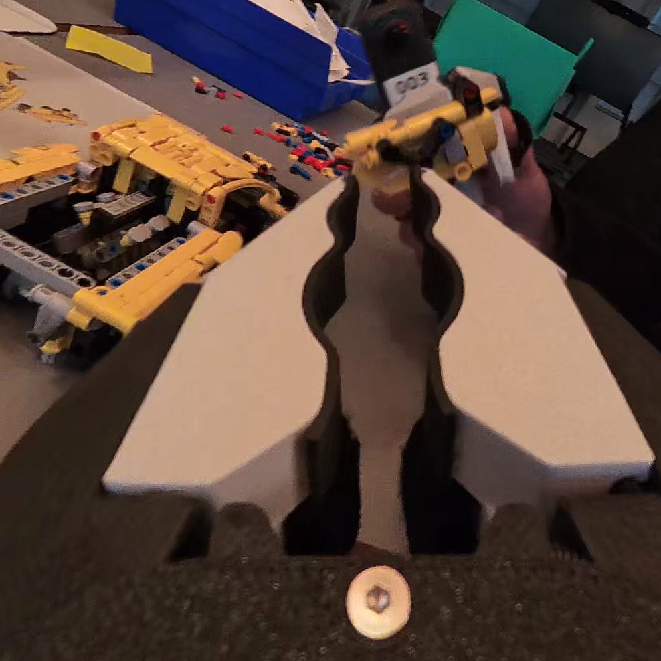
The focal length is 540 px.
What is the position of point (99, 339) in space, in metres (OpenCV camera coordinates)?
(-0.090, 0.000, 0.231)

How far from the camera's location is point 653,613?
52 millimetres

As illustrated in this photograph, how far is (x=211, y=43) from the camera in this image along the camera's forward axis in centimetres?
60.6

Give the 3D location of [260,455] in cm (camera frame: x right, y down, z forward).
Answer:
(-0.8, 1.4, 7.2)

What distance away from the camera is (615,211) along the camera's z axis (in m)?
1.261

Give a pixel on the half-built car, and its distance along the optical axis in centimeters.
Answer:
(83, 231), 25.5 centimeters

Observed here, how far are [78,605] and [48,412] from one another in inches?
1.05

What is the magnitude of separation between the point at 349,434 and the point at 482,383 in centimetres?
20.2

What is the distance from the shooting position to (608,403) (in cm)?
7.3

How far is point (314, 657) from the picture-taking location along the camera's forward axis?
0.053m

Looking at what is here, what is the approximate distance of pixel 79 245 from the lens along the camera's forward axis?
0.256 metres

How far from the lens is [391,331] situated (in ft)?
1.197

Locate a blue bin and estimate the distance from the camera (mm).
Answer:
(229, 37), 594 mm

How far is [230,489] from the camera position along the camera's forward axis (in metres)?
0.070

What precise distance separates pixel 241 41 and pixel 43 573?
644 millimetres
